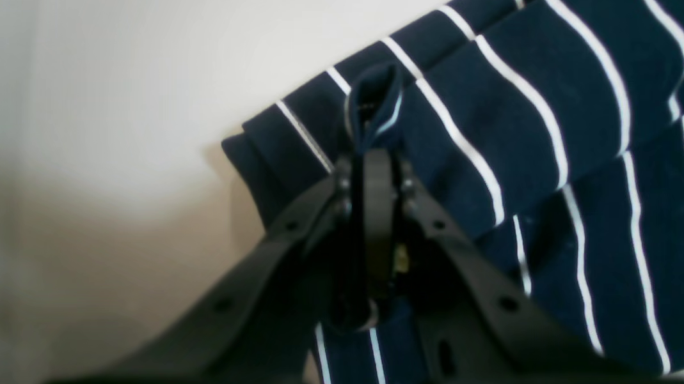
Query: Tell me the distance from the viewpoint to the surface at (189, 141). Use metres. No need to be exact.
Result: It's 0.17 m away.
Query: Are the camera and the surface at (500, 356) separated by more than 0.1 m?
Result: No.
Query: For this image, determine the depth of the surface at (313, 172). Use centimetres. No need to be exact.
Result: About 15 cm from the camera.
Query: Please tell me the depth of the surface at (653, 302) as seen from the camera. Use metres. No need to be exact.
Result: Maybe 0.16 m.
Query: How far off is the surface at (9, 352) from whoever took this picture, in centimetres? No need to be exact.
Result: Looks like 22 cm.
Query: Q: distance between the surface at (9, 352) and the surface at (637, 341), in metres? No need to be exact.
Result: 0.35 m
